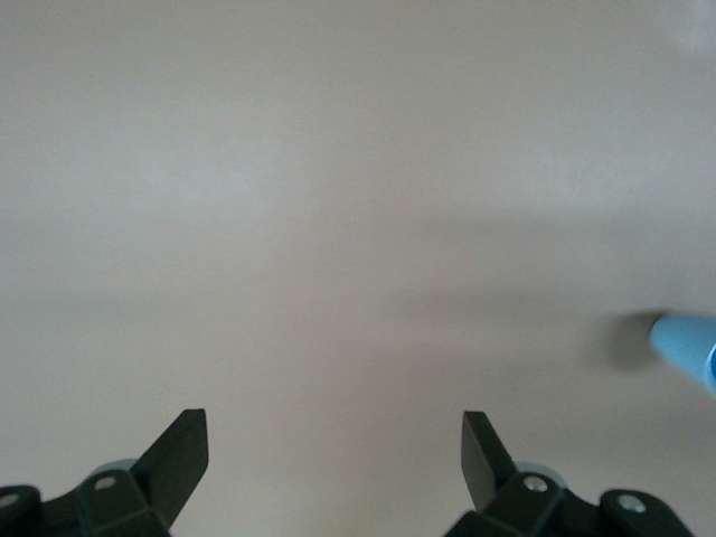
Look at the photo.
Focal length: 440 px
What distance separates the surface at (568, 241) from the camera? Around 20.1 inches.
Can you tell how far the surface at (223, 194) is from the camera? Around 19.5 inches.
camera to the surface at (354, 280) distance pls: Around 20.2 inches.
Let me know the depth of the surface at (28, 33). Around 18.4 inches.
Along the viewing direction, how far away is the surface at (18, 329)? Around 20.3 inches.
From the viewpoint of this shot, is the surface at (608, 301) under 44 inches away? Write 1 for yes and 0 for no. 1
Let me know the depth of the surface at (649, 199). Around 19.9 inches.
